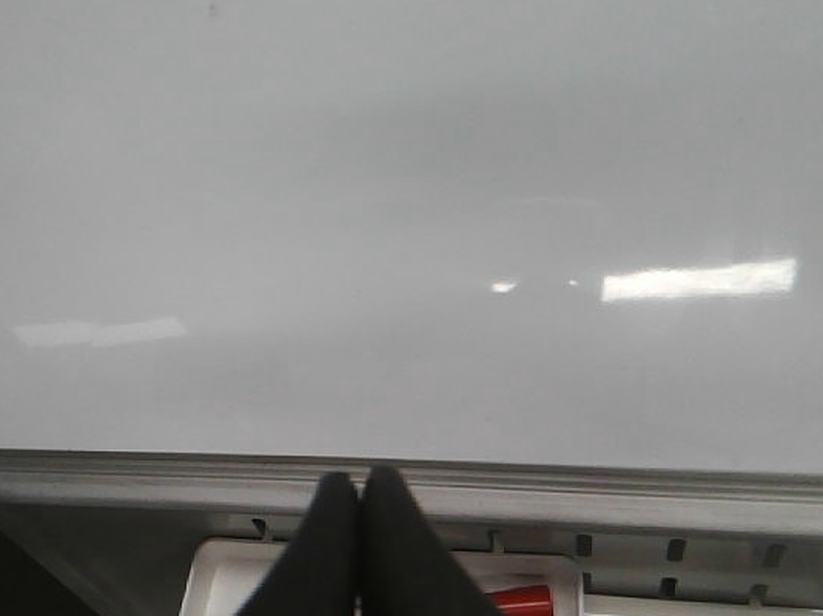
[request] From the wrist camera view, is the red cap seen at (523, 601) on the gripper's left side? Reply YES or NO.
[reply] NO
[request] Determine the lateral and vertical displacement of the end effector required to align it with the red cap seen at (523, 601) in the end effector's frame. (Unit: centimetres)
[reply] right: 7.7 centimetres / down: 18.4 centimetres
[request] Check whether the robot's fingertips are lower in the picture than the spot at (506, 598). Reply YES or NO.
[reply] NO
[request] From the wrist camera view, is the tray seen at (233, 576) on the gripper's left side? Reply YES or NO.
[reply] YES
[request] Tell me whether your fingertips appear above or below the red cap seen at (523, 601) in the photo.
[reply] above
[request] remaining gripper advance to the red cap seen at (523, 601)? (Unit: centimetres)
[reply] approx. 19.6 centimetres
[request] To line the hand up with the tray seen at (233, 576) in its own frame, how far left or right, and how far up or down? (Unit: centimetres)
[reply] left: 6.9 centimetres / down: 19.9 centimetres
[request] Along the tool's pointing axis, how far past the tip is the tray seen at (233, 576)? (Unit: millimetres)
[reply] approx. 233 millimetres
